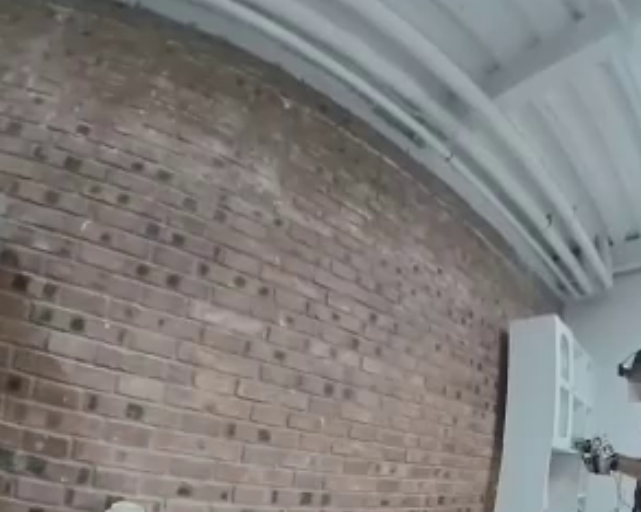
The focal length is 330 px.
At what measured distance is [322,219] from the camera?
3.895ft

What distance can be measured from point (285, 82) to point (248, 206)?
65.9 centimetres

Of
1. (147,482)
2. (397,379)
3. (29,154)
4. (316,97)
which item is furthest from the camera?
(316,97)

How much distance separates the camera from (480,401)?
1.45m

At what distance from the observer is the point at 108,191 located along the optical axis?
791mm

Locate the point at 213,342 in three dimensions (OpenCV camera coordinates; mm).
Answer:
(-278, 216, 807)

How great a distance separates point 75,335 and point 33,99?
2.339ft

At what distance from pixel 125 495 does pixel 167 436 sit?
0.18m

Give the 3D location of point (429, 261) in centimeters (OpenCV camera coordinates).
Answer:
(48.6, 1.2, 150.1)

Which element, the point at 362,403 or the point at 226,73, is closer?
the point at 362,403

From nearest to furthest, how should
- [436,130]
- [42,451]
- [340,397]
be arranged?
[42,451], [340,397], [436,130]

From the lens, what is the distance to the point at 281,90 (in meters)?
1.32

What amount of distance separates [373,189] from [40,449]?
1.42 metres

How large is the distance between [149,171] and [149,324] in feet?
1.44

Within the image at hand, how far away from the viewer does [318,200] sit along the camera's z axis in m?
1.21

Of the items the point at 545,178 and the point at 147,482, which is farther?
the point at 545,178

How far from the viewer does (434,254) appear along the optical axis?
1.54 metres

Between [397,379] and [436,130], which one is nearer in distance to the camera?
[397,379]

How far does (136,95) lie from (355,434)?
1.29 meters

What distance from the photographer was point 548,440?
1.25 metres

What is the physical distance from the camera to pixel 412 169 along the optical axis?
1669mm

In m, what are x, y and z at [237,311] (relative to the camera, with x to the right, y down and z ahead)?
(-0.226, 0.147, 0.879)

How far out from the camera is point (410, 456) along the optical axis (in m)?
1.08
